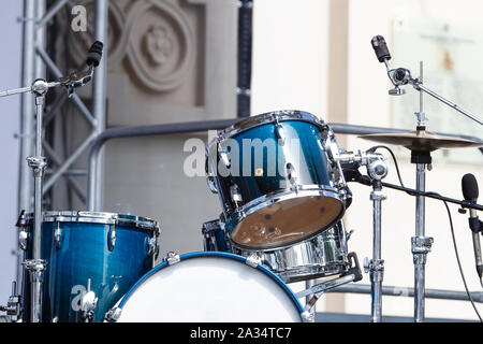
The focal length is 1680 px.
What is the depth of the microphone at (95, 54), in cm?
578.9
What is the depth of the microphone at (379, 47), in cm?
587.5
